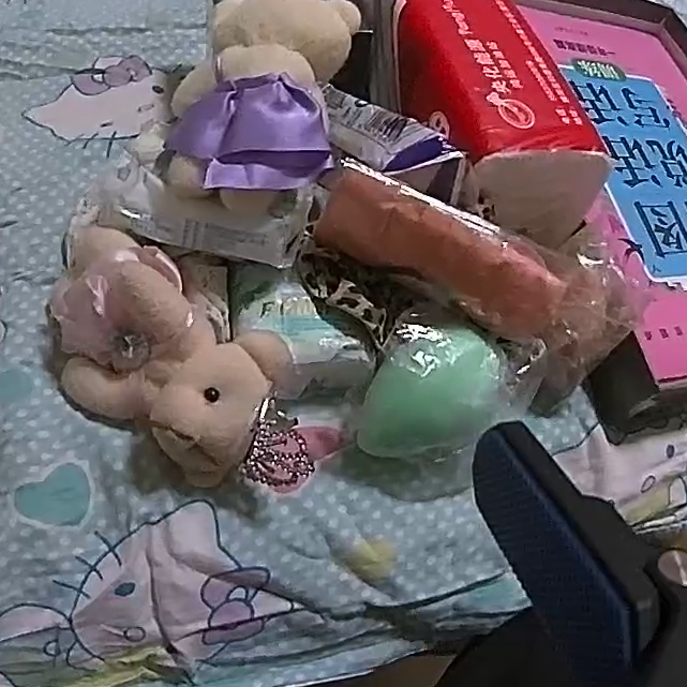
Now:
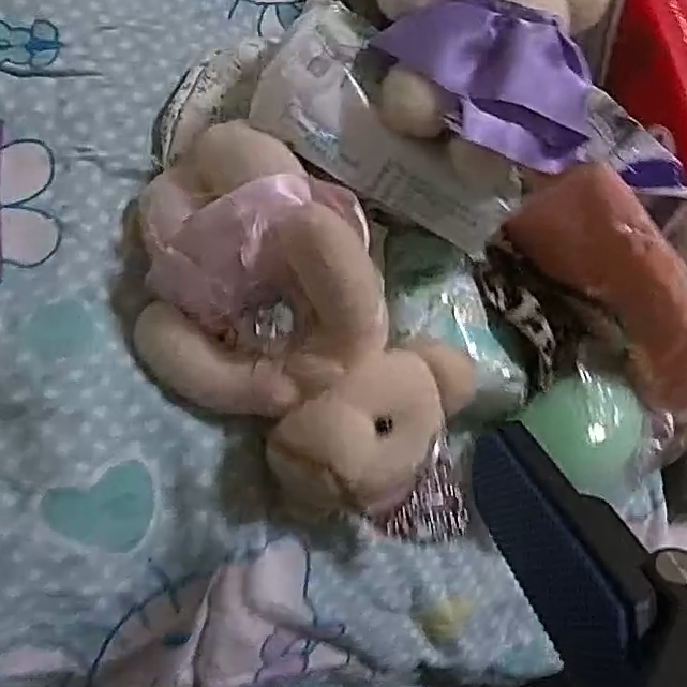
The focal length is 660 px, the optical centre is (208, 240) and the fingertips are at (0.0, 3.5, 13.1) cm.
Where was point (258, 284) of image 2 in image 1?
[112, 324]
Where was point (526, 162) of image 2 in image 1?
[274, 186]
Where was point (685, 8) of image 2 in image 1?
[464, 2]
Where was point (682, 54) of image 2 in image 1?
[455, 43]
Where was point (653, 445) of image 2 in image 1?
[514, 372]
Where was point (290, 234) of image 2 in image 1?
[117, 285]
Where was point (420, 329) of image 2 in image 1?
[255, 329]
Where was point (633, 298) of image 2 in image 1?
[429, 256]
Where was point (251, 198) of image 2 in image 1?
[95, 270]
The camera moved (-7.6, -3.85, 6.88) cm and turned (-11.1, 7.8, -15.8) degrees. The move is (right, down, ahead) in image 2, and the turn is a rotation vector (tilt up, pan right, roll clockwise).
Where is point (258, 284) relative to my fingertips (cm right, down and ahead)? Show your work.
Same point in image 1: (112, 324)
Lens distortion: small
Corrected for the turn = (112, 324) rotated by (11.1, -7.8, 15.8) degrees = (17, 155)
Shift in x = 17 - 258 = -241 px
Pixels from centre = 17 - 208 = -191 px
Depth = (focal length · move right - pixels from centre · move ahead) / shift = (660 · (-7.6) - (-191) · 6.88) / (-241) = (-5016 - (-1314.08)) / (-241) = -3701.92 / (-241) = 15.4 cm
Right of the camera = (x - centre x) · depth / focal length = (258 - 208) · 15.4 / 660 = 1.2 cm
Down from the camera = (y - centre y) · depth / focal length = (284 - 240) · 15.4 / 660 = 1.0 cm
Offset = (right, down, depth) - fingertips = (1.2, 1.0, 15.4) - (0.0, 3.5, 13.1) = (1.2, -2.5, 2.3) cm
Between the fingers? no
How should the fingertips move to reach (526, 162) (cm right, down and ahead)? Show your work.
Same point in image 1: (274, 186)
Lens distortion: too large to triangulate
Depth by eye ≈ 14.9 cm
Right of the camera ≈ 7.9 cm
Down from the camera ≈ -1.9 cm
Offset = (right, down, depth) - fingertips = (7.9, -1.9, 14.9) - (0.0, 3.5, 13.1) = (7.9, -5.4, 1.8) cm
Between the fingers? no
